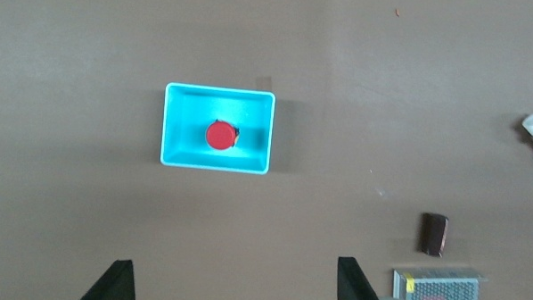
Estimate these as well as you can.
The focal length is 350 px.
Which way is the red button at (219, 136) from the gripper, left or right?
a. right
b. left
b
In the photo, does the shallow cyan plastic tray at (194, 105) appear to the left of the hand?
a. Yes
b. No
a
Tell me whether the jaws would still fall short of the red button at (219, 136) once pushed 670 mm along their axis.
a. Yes
b. No
b
find the forward offset of the shallow cyan plastic tray at (194, 105) from the fingertips along the tool axis
a. 374 mm
b. 617 mm
c. 1675 mm
d. 1016 mm
a
For the gripper to line up with the shallow cyan plastic tray at (194, 105), what vertical move in the gripper's own frame is needed?
a. 76 mm down
b. 76 mm up
b
